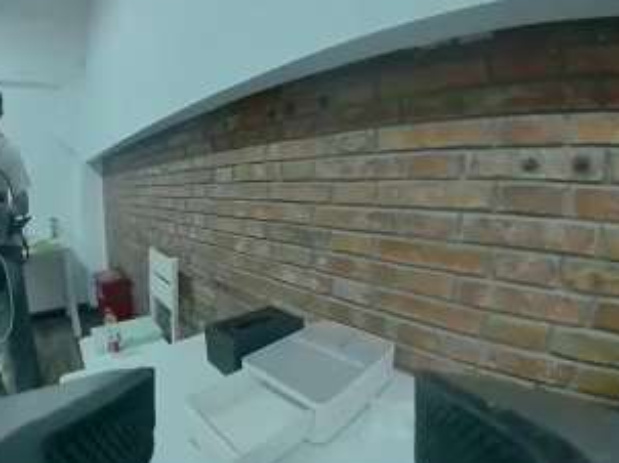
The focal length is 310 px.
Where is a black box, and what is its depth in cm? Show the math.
Pixel: (257, 328)
Edges: (208, 353), (301, 322)
Apparent size = √((301 − 208)² + (353 − 322)²) = 98 px
Actual size ≈ 22.3 cm
Distance from the camera = focal length × actual size / apparent size = 310 × 22.3 / 98 = 70.5 cm
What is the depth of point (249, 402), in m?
0.529
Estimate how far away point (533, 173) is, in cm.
42.6
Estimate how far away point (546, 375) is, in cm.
41.4
